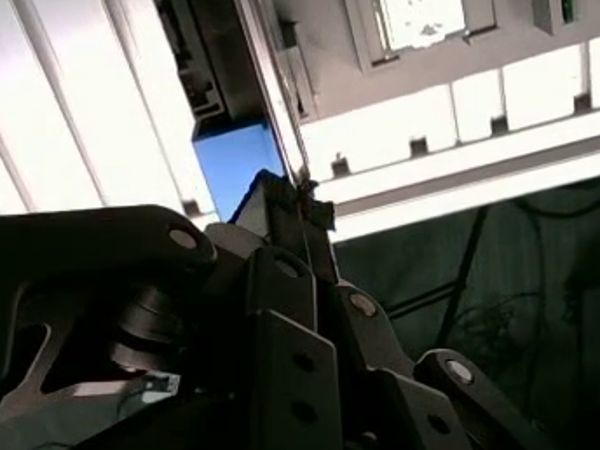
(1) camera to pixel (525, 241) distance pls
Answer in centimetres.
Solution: 130.6cm.
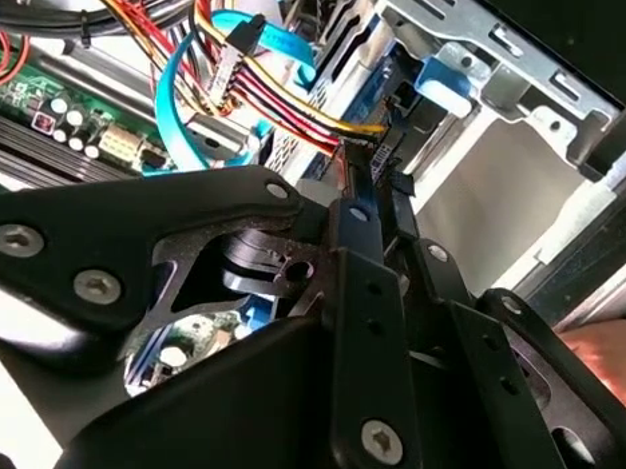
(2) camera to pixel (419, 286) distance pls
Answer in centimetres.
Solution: 11.4cm.
